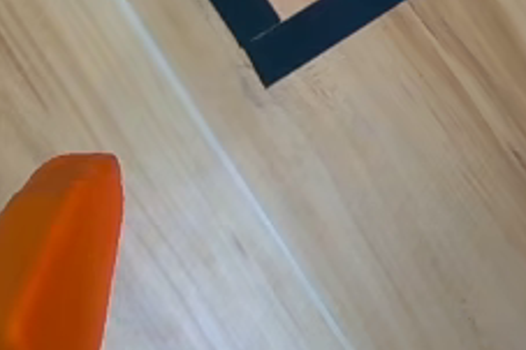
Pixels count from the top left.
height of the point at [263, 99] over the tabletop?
0.000 m

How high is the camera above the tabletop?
0.358 m

